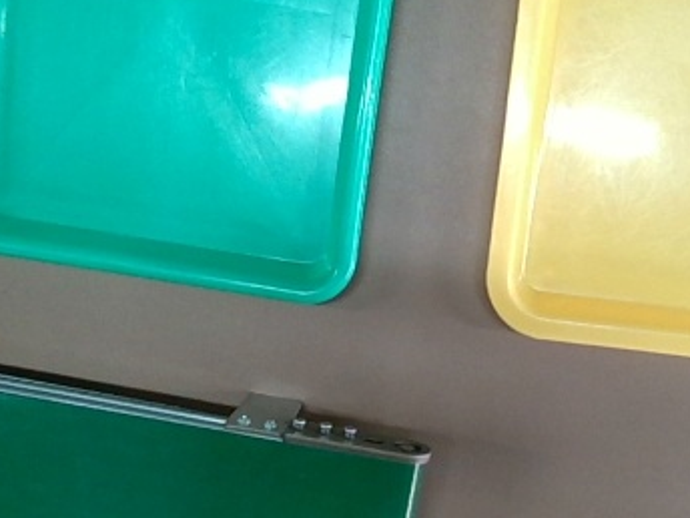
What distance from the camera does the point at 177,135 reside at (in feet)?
1.619

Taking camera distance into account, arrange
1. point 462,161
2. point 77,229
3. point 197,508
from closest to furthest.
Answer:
1. point 197,508
2. point 462,161
3. point 77,229

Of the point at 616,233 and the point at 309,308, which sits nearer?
the point at 616,233

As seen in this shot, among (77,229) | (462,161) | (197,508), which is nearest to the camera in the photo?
(197,508)

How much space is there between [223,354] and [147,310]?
55mm

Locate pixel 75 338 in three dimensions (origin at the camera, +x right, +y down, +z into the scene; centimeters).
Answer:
(-17.0, 5.2, 51.8)

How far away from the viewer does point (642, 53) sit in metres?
0.448

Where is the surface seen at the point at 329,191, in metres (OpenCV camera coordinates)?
(-0.008, -0.040, 0.483)

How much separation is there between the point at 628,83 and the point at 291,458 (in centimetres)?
29.2

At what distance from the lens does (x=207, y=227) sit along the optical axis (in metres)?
0.496

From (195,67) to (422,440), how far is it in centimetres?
26.7

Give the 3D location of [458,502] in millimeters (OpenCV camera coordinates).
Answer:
(74, 160, 492)

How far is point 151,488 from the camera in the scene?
1.457 feet

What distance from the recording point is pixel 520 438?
48.2 centimetres

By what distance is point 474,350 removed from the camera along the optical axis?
481 mm

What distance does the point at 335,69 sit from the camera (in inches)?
18.72

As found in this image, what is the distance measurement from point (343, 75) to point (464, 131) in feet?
0.258

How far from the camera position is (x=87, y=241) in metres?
0.496

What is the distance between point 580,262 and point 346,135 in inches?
6.34

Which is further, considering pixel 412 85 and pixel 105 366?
pixel 105 366

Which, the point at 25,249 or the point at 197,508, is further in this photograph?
the point at 25,249

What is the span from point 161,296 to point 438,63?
0.223 meters

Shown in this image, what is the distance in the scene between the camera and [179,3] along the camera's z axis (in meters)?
0.485
